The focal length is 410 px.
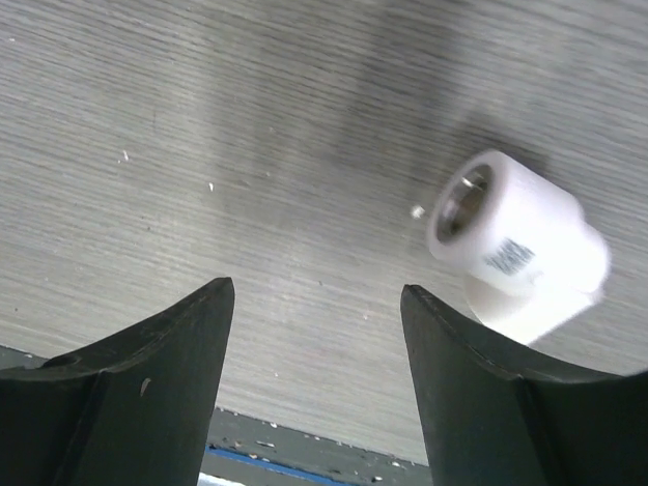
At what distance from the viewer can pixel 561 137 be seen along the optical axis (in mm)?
128

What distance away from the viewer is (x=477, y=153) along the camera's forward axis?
0.135 meters

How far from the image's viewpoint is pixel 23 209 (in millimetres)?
181

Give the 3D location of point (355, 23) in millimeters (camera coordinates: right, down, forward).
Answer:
(9, -63, 116)

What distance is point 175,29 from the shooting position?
124mm

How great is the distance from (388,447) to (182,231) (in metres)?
0.198

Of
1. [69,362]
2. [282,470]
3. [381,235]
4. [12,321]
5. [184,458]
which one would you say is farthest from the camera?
[282,470]

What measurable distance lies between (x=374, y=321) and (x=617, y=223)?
10.5cm

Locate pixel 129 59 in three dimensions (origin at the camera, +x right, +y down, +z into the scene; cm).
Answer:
(-6.4, -6.0, 13.1)

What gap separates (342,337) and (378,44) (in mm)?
136

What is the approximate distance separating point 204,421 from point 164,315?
0.118 ft

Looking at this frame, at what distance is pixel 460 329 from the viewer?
0.319 feet

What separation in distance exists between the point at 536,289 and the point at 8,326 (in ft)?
0.936

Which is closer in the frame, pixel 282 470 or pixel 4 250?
pixel 4 250

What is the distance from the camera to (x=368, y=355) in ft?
0.692

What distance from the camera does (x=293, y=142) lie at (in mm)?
142

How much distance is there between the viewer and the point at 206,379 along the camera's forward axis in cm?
11.9

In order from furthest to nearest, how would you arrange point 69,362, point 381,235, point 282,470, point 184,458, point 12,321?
point 282,470
point 12,321
point 381,235
point 184,458
point 69,362

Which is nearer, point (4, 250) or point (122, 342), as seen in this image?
point (122, 342)

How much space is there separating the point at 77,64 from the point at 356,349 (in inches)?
6.65

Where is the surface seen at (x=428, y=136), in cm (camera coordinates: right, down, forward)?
(3.4, -3.5, 13.4)

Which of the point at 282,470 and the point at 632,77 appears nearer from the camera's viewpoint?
the point at 632,77

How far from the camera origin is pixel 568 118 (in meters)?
0.124
